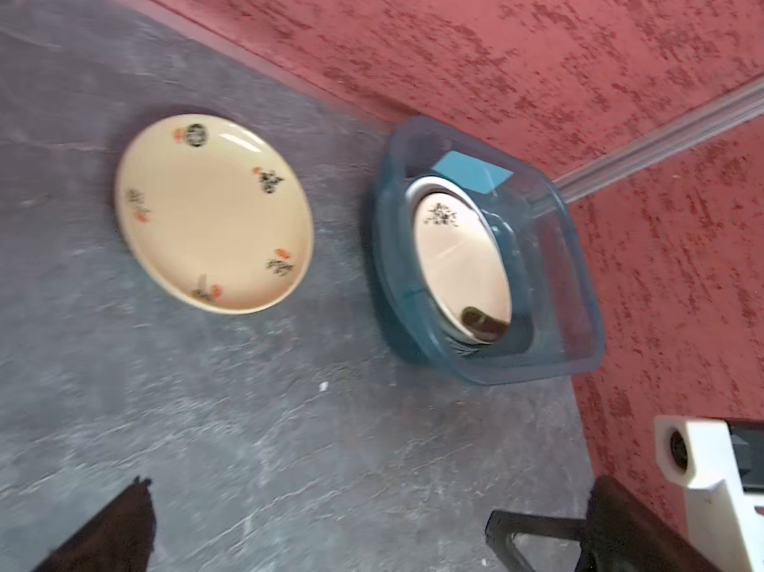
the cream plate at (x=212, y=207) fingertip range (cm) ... 29.6
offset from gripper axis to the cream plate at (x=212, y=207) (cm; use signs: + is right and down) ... [-12.1, 3.9]
